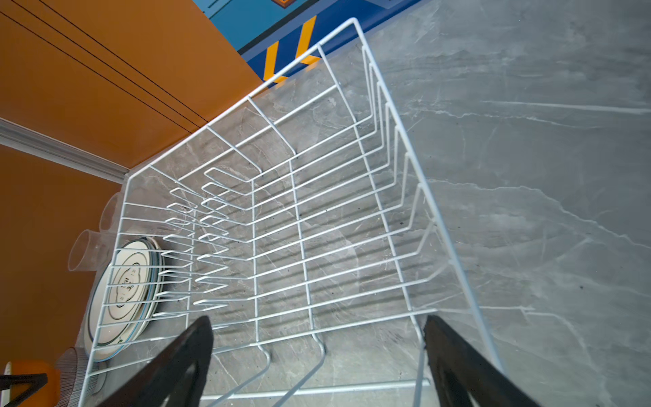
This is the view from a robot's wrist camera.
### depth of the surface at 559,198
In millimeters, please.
211 millimeters

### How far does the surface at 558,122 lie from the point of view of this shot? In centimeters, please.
22.9 centimeters

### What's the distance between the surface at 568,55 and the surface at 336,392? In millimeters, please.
422 millimeters

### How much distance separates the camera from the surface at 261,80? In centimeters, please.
51.3 centimeters

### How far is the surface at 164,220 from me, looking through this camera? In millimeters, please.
530 millimeters

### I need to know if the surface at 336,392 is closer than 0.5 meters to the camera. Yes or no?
Yes

